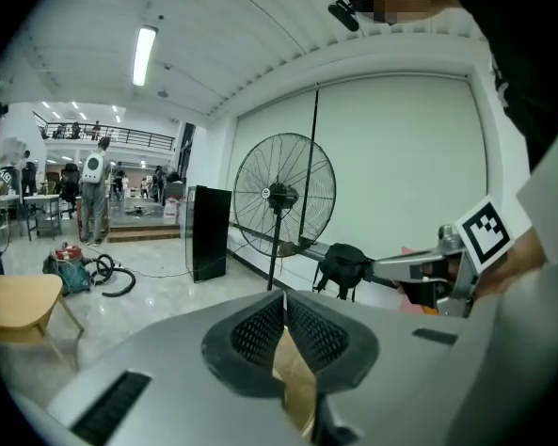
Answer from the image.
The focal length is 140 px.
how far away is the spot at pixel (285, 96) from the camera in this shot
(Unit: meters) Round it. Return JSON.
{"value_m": 1.70}
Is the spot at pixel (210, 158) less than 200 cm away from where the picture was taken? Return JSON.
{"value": false}
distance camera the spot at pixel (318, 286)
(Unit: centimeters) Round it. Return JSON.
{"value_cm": 130}
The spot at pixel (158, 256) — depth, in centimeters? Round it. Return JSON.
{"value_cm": 183}
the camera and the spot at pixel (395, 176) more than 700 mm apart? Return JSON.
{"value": true}
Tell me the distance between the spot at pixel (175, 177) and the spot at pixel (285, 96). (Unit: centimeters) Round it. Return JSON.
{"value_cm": 604}
